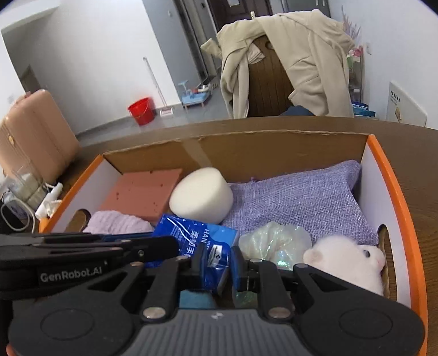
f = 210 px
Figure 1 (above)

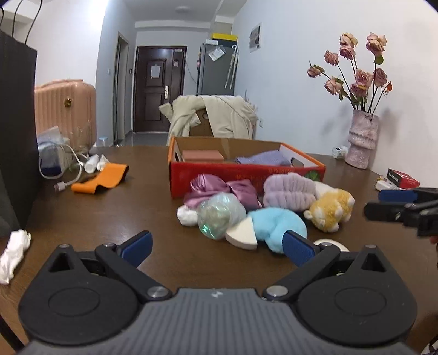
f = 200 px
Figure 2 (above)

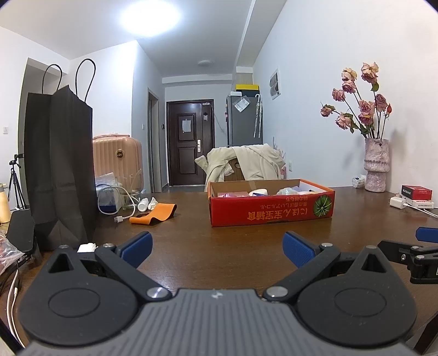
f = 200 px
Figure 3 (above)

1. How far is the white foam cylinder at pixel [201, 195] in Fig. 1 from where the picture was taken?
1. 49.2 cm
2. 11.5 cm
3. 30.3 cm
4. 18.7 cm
4
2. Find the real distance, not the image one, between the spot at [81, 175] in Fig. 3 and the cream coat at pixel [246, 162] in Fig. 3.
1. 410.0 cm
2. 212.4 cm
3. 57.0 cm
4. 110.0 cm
4
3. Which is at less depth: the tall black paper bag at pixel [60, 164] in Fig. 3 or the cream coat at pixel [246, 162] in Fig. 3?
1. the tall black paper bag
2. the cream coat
1
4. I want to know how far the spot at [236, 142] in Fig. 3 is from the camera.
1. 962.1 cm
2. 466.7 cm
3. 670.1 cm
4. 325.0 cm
4
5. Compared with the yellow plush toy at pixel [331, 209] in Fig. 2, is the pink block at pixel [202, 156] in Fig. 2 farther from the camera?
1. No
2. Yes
2
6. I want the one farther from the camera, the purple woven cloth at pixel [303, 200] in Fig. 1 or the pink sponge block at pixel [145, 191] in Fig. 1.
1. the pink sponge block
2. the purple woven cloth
1
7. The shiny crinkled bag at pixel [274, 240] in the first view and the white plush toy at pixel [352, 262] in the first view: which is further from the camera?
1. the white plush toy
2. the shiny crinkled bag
2
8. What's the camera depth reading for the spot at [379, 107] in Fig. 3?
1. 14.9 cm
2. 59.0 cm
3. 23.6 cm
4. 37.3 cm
2
